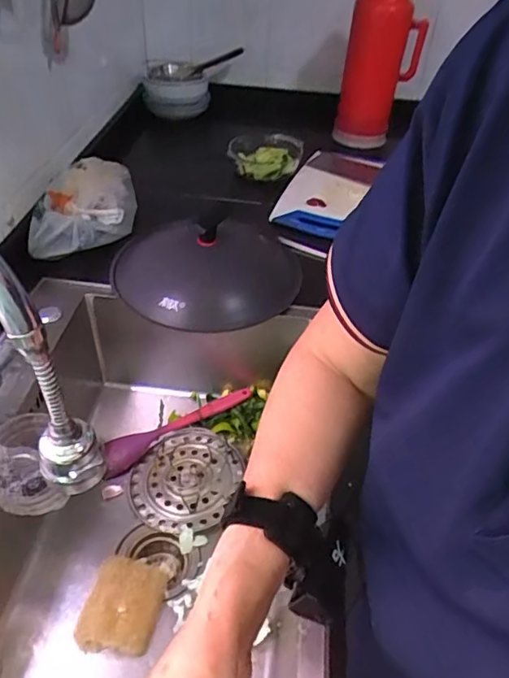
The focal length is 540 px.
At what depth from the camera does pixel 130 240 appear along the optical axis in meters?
0.90

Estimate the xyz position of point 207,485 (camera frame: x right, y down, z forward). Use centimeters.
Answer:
(-6.8, 21.2, 77.9)

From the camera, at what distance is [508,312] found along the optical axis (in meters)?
0.23

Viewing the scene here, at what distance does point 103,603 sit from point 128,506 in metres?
0.16

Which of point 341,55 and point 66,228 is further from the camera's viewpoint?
point 341,55

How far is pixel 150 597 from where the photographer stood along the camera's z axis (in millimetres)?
661

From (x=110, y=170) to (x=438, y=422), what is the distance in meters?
0.79

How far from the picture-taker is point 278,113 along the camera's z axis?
118.5cm

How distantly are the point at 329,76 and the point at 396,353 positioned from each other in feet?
3.60

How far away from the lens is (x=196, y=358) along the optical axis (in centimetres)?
92.0

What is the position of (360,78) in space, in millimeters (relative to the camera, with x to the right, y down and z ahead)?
(219, -537, 1112)

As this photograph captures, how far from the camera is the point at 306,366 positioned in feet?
1.33

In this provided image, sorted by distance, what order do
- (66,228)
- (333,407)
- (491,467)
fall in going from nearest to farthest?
(491,467) → (333,407) → (66,228)

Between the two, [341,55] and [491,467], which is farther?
[341,55]

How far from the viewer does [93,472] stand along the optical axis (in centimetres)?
45.0

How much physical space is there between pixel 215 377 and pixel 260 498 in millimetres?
589

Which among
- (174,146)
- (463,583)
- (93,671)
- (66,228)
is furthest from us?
(174,146)

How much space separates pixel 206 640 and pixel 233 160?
36.69 inches

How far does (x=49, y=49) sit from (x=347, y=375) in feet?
2.85

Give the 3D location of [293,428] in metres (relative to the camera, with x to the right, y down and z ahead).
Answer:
(0.028, 0.064, 0.387)

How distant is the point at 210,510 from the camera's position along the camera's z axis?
0.77 m

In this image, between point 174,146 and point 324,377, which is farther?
point 174,146

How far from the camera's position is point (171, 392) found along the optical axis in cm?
92.2
